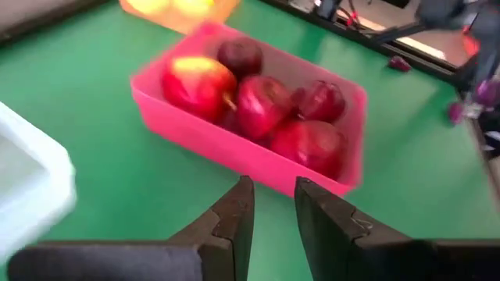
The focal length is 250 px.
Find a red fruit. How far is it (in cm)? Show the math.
Pixel: (198, 81)
Opposite edges: (166, 70), (230, 99)
Size in the image = sqrt((230 - 166)^2 + (99 - 70)^2) = 70 px
Actual size ≈ 8.0 cm
Distance = focal length * actual size / size in the image = 250 * 8.0 / 70 = 28.6 cm
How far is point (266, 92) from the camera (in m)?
0.29
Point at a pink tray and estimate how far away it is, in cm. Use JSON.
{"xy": [200, 136], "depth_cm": 26.9}
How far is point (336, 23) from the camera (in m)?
0.62
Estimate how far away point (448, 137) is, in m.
0.46
